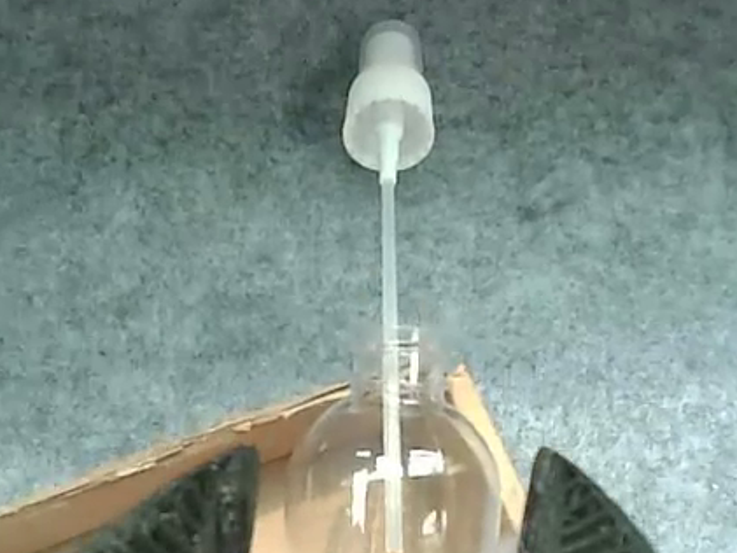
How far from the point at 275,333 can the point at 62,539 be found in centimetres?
7.1

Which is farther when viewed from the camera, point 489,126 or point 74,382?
point 489,126

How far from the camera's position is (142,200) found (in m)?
0.209

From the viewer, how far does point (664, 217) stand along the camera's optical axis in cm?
23.8

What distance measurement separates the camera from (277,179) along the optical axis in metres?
0.218

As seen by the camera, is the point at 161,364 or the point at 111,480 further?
the point at 161,364

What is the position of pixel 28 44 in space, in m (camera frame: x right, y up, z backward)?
(-0.093, 0.063, -0.216)

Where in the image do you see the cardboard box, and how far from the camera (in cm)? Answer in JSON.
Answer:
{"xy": [11, 536], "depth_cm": 15.4}

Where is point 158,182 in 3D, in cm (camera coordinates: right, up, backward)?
(-5.6, 2.5, -21.1)

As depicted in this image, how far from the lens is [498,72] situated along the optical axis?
24.4 cm

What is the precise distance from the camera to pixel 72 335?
194 millimetres

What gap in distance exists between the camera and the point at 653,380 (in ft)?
0.724

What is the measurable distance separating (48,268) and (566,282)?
0.140m

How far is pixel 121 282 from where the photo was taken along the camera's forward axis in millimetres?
201

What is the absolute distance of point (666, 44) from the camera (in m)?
0.259

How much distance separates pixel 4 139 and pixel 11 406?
0.234 ft

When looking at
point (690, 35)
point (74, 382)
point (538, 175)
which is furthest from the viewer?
point (690, 35)

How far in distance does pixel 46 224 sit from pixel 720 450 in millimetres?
189
